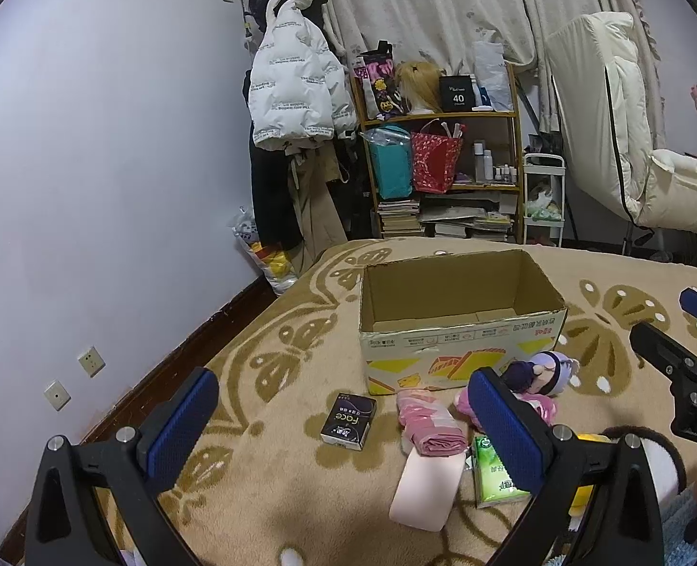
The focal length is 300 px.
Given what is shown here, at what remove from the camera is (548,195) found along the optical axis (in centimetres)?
104.5

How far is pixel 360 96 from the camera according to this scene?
1.083 m

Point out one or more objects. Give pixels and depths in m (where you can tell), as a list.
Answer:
- tan flower-patterned blanket (262, 456): 0.287 m
- folded pink cloth (429, 427): 0.226 m
- open cardboard box (458, 326)
- cluttered wooden shelf (444, 164): 1.081 m
- black tissue pack (349, 421): 0.304 m
- white puffer jacket (295, 96): 0.874 m

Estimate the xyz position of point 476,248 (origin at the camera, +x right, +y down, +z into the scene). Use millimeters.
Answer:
(303, -81, 653)

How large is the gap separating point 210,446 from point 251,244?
1.063m

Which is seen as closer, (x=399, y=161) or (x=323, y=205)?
(x=399, y=161)

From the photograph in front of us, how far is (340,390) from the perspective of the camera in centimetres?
36.8

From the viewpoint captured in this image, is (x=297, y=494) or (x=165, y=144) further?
(x=165, y=144)

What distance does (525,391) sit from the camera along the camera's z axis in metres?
0.276

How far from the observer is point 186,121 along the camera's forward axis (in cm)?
99.1

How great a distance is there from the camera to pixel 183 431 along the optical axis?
0.071 metres

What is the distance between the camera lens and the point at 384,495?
0.234 meters

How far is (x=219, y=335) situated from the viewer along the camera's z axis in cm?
127.4

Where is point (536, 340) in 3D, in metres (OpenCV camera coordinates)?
(0.218, 0.066, 0.288)

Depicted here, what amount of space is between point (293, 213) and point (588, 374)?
1207 millimetres

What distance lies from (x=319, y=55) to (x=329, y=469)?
4.187 feet

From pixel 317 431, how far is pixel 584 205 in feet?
5.309

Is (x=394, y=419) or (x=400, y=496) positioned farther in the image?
(x=394, y=419)
